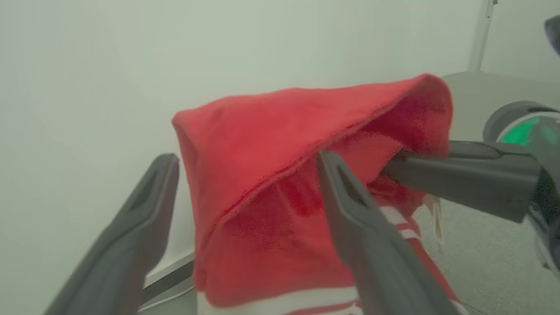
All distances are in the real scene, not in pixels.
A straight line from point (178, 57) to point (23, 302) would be 0.530 m long.
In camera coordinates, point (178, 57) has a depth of 0.631 m.
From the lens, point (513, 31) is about 1.046 m away.
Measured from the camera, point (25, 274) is 0.573 m away.
